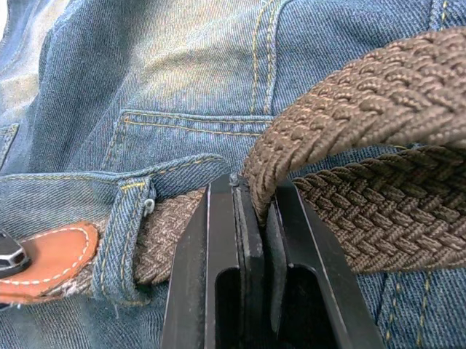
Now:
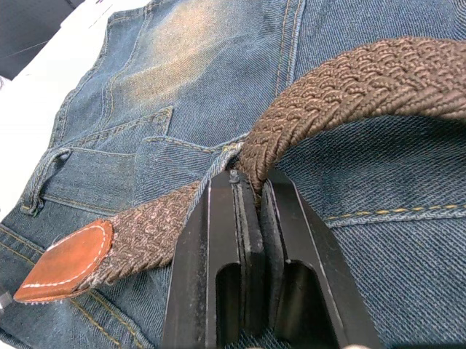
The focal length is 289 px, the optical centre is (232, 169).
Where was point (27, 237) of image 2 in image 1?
out of view
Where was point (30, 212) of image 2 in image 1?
out of view
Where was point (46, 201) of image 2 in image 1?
out of view
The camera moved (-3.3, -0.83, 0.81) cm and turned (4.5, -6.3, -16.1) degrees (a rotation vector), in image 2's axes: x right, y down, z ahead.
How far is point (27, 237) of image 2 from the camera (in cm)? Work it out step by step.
Same point in image 1: out of view, so can't triangulate
Estimated depth: about 20.3 cm
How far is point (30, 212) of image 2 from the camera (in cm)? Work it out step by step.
Same point in image 1: out of view, so can't triangulate
Estimated depth: about 21.1 cm
